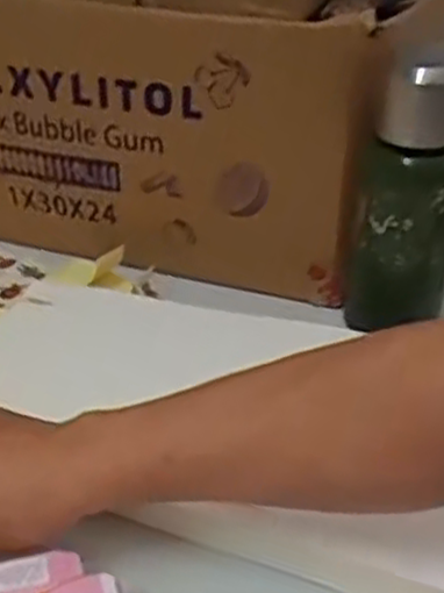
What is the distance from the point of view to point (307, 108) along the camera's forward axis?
2.144ft

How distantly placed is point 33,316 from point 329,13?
12.63 inches

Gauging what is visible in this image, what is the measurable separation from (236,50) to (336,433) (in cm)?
36.7

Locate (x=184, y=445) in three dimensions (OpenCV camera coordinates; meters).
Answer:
(-0.018, 0.071, 0.400)

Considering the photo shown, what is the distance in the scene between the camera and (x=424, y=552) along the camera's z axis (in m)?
0.460

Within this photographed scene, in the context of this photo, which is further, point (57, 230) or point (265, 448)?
point (57, 230)

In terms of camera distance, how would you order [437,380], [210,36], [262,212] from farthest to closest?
[262,212] > [210,36] > [437,380]

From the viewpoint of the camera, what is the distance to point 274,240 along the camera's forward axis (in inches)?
28.84

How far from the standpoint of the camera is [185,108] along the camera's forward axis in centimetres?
69.1

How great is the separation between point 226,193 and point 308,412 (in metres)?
0.373

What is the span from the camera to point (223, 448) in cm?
39.1

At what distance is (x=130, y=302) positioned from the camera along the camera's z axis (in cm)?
67.2

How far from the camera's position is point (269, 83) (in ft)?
2.151

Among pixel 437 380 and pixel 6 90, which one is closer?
pixel 437 380

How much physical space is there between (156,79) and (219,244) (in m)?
0.147

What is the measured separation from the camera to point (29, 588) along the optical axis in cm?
42.6

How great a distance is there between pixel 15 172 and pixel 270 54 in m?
0.260

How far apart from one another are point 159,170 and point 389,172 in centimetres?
20.0

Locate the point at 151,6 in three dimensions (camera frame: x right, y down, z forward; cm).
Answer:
(-5.3, -21.8, 68.5)

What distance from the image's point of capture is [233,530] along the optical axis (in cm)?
49.9

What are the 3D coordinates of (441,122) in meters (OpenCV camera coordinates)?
(0.154, -0.120, 0.620)

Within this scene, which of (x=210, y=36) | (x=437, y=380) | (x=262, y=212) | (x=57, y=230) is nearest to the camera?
(x=437, y=380)
